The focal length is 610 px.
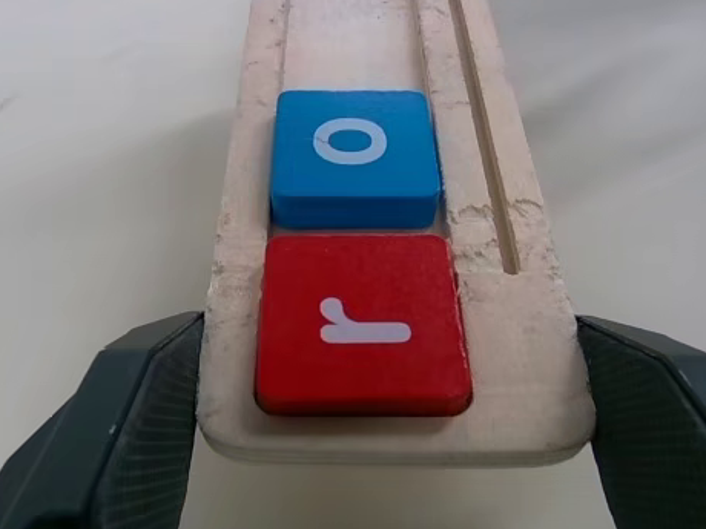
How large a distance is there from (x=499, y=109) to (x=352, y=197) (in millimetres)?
43

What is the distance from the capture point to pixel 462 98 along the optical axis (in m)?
0.132

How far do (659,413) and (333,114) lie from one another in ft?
0.259

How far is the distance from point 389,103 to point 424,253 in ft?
0.132

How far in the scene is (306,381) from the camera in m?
0.084

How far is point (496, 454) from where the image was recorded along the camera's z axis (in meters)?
0.084

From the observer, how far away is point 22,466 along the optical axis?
0.061 m

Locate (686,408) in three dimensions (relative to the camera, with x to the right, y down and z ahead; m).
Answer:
(0.038, 0.016, 0.067)

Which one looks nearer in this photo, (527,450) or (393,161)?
(527,450)

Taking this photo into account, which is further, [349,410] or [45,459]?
[349,410]

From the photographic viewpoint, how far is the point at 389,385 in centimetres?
8.4

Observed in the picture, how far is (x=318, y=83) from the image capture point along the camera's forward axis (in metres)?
0.138

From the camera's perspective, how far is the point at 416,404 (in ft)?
0.273

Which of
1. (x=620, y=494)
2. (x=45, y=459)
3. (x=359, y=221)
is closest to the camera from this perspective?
(x=45, y=459)

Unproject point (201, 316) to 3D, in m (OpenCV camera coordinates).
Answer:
(-0.024, 0.008, 0.097)

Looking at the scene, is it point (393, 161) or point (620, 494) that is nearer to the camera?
point (620, 494)

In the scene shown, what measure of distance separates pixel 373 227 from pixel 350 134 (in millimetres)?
20

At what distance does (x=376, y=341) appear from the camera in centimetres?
8.8

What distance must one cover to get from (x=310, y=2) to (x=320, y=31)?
0.012 m

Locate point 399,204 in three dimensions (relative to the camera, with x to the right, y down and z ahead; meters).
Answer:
(0.008, -0.010, 0.107)

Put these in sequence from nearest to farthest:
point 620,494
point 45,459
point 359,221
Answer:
point 45,459 < point 620,494 < point 359,221

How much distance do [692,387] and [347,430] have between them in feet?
0.144

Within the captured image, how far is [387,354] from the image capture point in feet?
0.284
